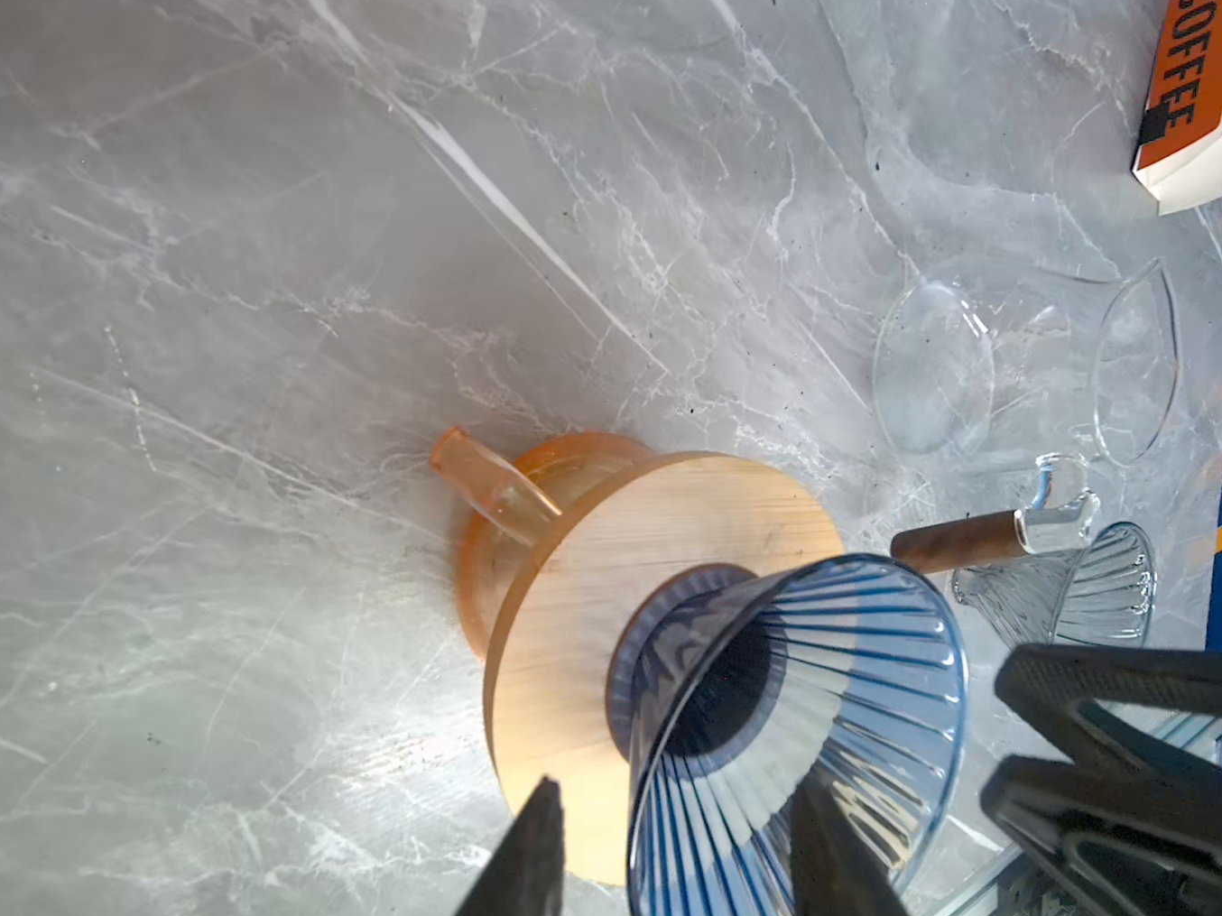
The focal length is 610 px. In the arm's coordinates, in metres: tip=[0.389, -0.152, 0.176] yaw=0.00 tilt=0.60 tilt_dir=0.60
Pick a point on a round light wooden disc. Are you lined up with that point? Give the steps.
Round light wooden disc: at (688, 511)
Going straight down, the gripper lands at: (544, 652)
Offset right in the image ≈ 0.040 m
Offset up in the image ≈ 0.029 m
Image right, in the arm's axes = (cos(yaw), sin(yaw)) = (cos(0.00), sin(0.00)) = (1.000, 0.000)
Image up, in the arm's axes = (-sin(yaw), cos(yaw)) = (0.000, 1.000)
Move = offset right * image right + offset up * image up = 0.040 * (1.000, 0.000) + 0.029 * (0.000, 1.000) = (0.040, 0.029) m
New position = tip + move = (0.389, -0.152) + (0.040, 0.029) = (0.429, -0.123) m
Length of the move = sqrt(0.040^2 + 0.029^2) = 0.049 m
Lined up (within 0.02 m)? 0.049 >= 0.02, so no
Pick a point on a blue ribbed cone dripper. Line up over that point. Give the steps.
Blue ribbed cone dripper: at (778, 676)
Going straight down, the gripper lands at: (544, 652)
Offset right in the image ≈ 0.070 m
Offset up in the image ≈ -0.021 m
Image right, in the arm's axes = (cos(yaw), sin(yaw)) = (cos(0.00), sin(0.00)) = (1.000, 0.000)
Image up, in the arm's axes = (-sin(yaw), cos(yaw)) = (0.000, 1.000)
Move = offset right * image right + offset up * image up = 0.070 * (1.000, 0.000) + (-0.021) * (0.000, 1.000) = (0.070, -0.021) m
New position = tip + move = (0.389, -0.152) + (0.070, -0.021) = (0.459, -0.173) m
Length of the move = sqrt(0.070^2 + (-0.021)^2) = 0.073 m
Already lined up (within 0.02 m)? 0.073 >= 0.02, so no
